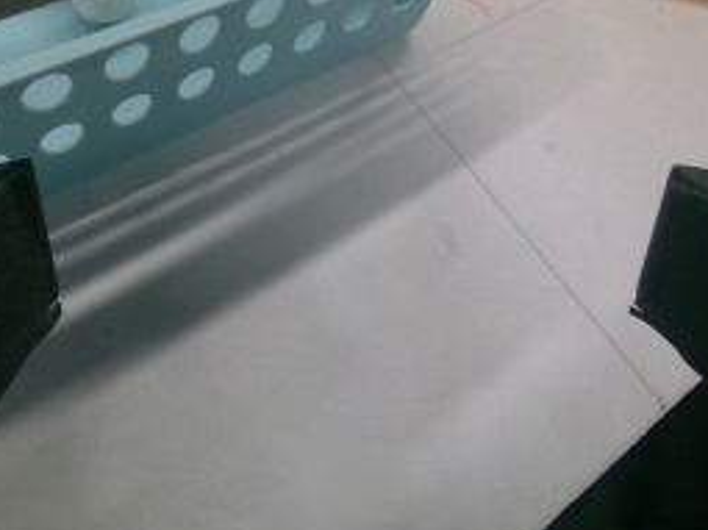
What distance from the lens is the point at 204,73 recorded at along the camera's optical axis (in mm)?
122

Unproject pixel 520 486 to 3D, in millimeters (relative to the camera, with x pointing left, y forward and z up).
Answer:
(-34, 131, -46)

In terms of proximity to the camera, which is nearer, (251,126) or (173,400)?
(173,400)

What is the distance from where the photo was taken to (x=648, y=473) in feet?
0.46

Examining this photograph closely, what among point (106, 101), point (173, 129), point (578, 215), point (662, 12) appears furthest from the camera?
point (662, 12)

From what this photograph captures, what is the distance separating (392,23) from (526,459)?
0.11 m

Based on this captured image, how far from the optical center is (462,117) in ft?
0.54

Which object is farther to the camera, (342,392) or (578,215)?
(578,215)

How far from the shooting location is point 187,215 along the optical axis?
0.14 m

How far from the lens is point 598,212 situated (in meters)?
0.17

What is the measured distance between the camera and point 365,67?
0.540 feet

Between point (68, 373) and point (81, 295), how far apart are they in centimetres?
1.6

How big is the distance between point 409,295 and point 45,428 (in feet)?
0.27

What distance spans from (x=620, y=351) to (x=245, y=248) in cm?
9.2

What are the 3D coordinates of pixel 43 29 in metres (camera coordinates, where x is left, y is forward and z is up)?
(0.077, 0.141, 0.059)

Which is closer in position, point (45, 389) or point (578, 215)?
point (45, 389)

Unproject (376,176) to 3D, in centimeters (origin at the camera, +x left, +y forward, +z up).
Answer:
(-0.5, 15.2, 2.2)

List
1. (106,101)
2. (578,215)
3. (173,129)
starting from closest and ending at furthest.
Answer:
(106,101) → (173,129) → (578,215)

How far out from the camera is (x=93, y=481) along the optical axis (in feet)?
0.36

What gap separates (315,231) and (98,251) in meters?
0.05

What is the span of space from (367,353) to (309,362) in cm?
1.3

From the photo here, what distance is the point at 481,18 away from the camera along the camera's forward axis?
0.18 meters

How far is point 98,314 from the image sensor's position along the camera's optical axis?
0.12 metres
